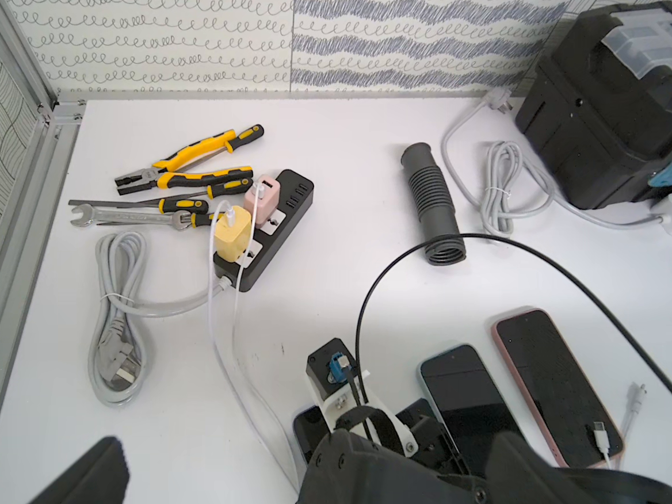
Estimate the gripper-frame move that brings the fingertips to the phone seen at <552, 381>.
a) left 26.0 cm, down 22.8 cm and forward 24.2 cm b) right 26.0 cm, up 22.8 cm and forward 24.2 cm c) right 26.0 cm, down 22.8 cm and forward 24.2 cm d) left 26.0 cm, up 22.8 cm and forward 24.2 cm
c
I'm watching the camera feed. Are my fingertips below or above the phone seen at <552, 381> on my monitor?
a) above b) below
b
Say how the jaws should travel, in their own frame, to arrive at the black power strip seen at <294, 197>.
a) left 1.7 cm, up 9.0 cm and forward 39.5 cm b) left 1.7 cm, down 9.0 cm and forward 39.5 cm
b
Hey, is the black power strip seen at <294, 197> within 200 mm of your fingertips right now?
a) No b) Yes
a
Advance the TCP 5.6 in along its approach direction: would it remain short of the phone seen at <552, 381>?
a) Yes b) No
a
